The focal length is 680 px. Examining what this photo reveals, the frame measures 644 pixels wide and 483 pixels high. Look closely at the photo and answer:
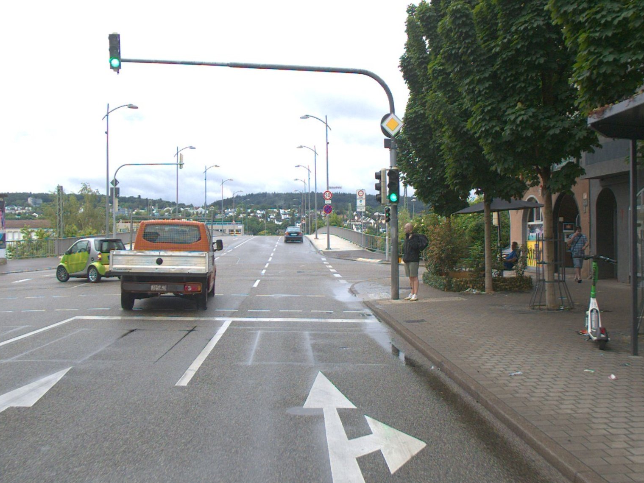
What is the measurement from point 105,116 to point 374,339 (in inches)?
1323

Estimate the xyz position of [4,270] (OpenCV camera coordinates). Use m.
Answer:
(-15.33, 1.33, 32.76)

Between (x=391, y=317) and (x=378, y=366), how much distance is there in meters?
4.49

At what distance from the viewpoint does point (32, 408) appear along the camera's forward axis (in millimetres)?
6130

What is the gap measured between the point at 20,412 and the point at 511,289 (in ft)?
48.7

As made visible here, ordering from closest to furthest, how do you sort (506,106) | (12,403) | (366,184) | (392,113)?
1. (12,403)
2. (506,106)
3. (392,113)
4. (366,184)

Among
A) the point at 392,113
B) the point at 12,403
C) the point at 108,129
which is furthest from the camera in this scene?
the point at 108,129

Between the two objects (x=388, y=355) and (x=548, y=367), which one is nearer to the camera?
(x=548, y=367)

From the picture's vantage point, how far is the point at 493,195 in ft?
58.6

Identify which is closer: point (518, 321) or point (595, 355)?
point (595, 355)

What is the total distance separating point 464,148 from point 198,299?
7.59 meters

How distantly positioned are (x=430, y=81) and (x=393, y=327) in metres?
8.77

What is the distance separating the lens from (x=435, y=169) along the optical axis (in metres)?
22.1

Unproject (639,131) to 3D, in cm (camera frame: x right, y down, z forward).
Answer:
(388, -128, 842)

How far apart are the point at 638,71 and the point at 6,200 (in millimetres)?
32770

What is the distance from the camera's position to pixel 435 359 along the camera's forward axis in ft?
29.0

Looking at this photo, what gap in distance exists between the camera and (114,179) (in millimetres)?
42595

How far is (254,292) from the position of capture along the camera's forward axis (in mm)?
19706

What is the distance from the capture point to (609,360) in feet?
26.5

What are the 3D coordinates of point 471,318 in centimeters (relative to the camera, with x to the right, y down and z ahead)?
(268, 132, 1235)

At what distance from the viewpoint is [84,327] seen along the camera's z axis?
1181 centimetres

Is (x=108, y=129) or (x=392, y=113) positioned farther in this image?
(x=108, y=129)

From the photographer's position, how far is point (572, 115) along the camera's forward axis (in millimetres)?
12331
